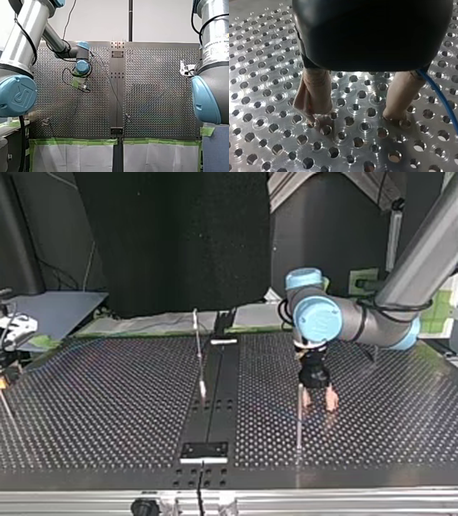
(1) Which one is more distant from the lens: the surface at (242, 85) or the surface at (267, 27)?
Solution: The surface at (267, 27).
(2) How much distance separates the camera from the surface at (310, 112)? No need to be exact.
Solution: 0.16 m.
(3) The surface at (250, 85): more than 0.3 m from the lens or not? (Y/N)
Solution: N.
